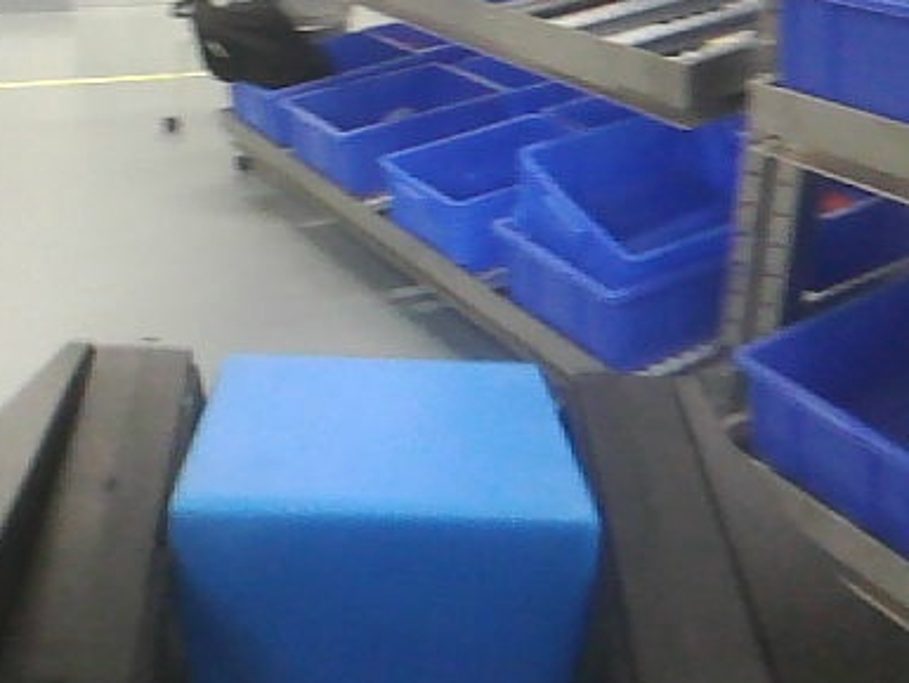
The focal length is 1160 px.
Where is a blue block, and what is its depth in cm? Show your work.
Location: (388, 530)
Edge pixels: (178, 584), (591, 584)
Span in the image = 591 − 178 = 413 px
True span ≈ 3.1 cm
Depth = focal length × true span / span in the image = 1160 × 3.1 / 413 = 8.7 cm
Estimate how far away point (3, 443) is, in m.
0.096
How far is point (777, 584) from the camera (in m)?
0.084
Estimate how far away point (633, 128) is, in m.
2.190
